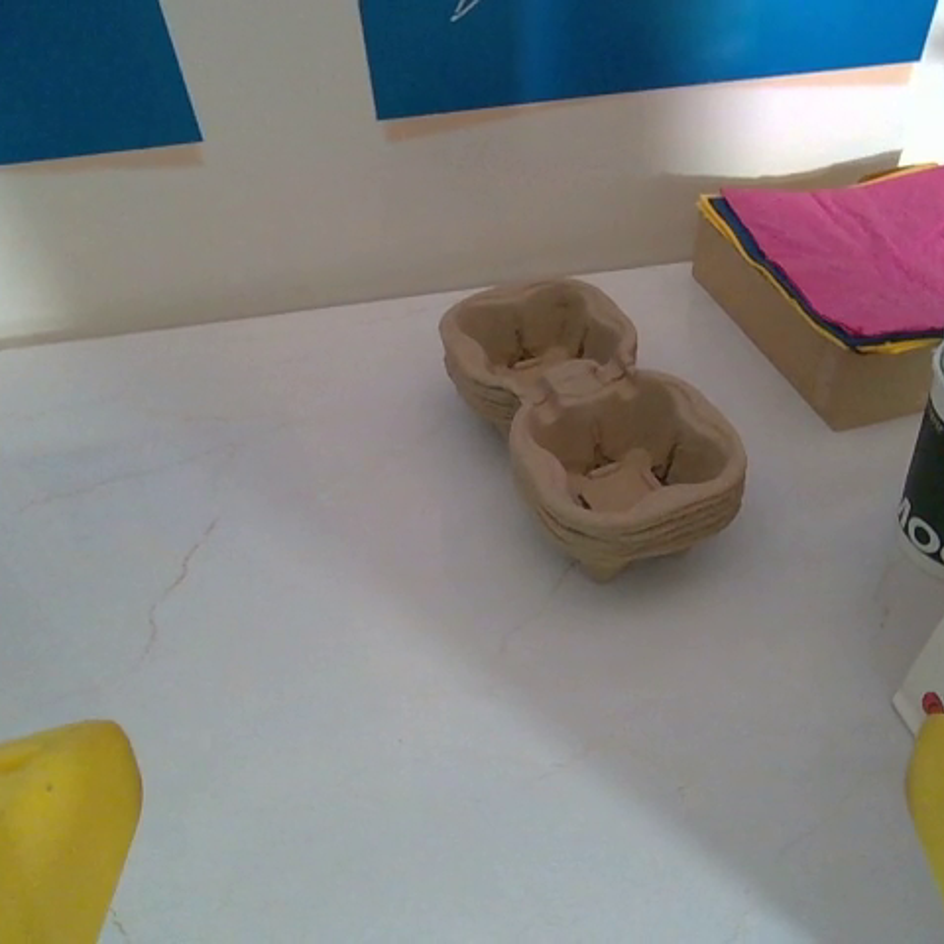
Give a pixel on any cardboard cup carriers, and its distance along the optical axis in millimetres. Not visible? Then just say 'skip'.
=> (594, 421), 413 mm
